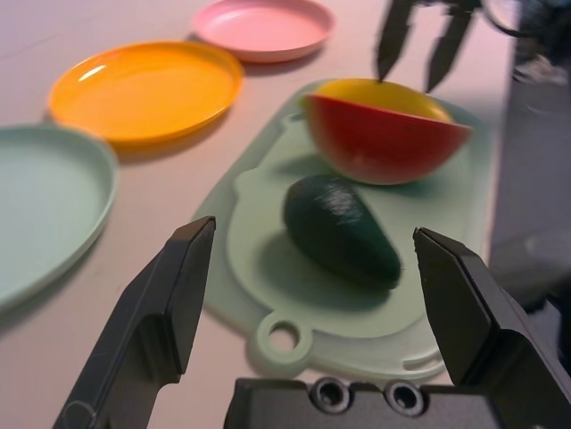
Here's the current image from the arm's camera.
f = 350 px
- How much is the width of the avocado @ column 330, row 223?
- 43 millimeters
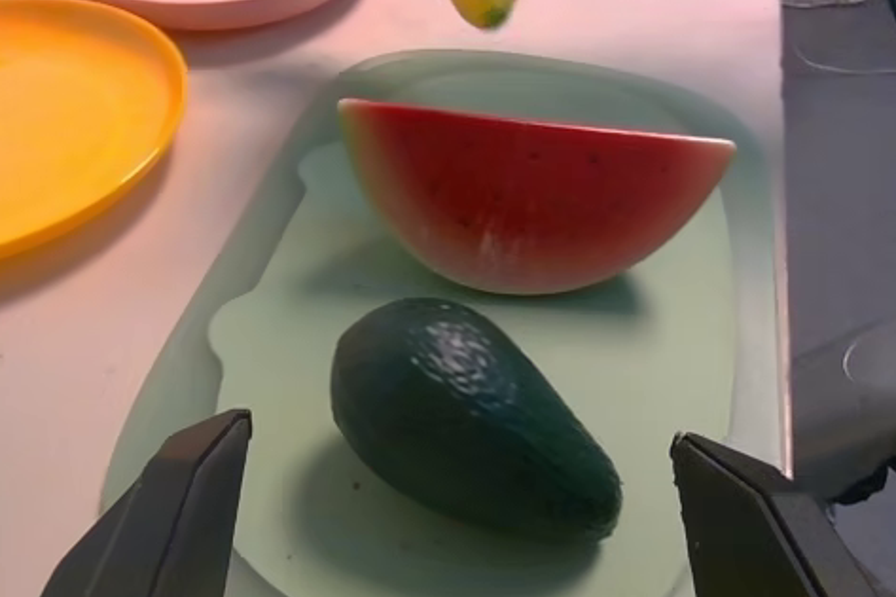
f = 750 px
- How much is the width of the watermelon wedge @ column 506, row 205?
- 57 millimeters
